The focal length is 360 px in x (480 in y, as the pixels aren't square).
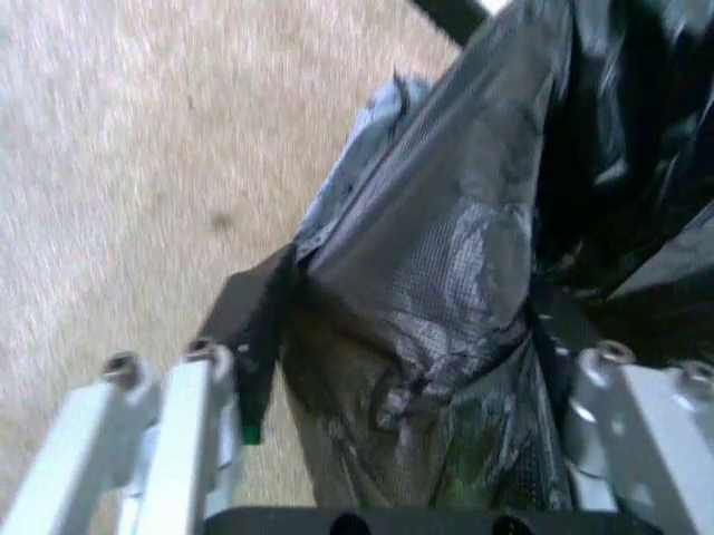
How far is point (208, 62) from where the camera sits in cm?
35.3

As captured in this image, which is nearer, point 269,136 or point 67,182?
point 67,182

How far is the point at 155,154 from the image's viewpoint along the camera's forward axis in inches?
12.71

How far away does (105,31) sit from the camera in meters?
0.324

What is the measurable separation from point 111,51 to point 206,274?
17.5 centimetres

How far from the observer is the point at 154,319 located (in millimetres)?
302

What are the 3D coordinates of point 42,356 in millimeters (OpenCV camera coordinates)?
(-234, 48, 271)

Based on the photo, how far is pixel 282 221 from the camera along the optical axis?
0.352m

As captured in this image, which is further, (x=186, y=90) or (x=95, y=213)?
(x=186, y=90)

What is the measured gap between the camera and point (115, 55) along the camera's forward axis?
1.064 ft

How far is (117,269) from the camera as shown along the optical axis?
0.298m

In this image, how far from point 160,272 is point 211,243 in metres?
0.046

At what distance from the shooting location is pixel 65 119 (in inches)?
11.90

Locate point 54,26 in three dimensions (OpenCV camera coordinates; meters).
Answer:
(-0.258, -0.159, 0.311)

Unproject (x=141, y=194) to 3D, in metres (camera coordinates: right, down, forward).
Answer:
(-0.185, -0.050, 0.314)

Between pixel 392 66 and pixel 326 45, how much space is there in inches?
3.18

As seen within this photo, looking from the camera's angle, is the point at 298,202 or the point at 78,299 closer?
the point at 78,299

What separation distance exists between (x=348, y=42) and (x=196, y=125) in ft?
0.607

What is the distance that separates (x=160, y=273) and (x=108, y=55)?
0.157 meters

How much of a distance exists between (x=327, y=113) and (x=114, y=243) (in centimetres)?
22.2

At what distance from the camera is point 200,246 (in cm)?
32.3
